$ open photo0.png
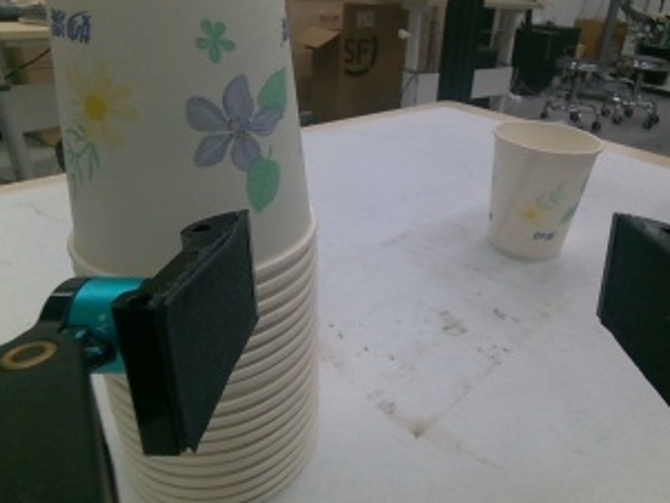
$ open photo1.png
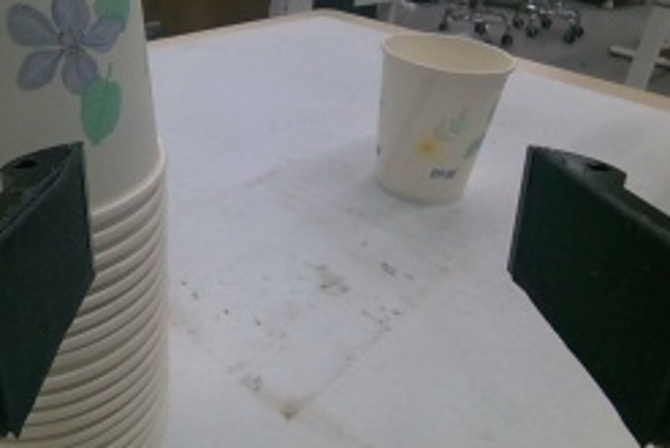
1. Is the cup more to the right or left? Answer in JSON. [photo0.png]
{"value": "right"}
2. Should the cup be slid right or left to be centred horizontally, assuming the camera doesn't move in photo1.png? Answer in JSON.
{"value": "left"}
